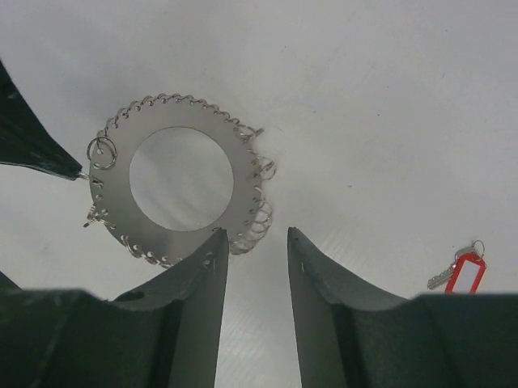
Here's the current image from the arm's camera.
If an object sitting exactly at the photo's centre swapped places with the silver key blade, which way would that object move, right or left?
[A] left
[B] right
B
After the wrist spins the camera 360 degrees about its viewing axis, where does the silver key blade appear, left or right?
[A] left
[B] right
B
Relative to the red tag at pixel 470,268, does the gripper go toward or away from it when sliding slightly left in the camera's view?
[A] toward
[B] away from
B
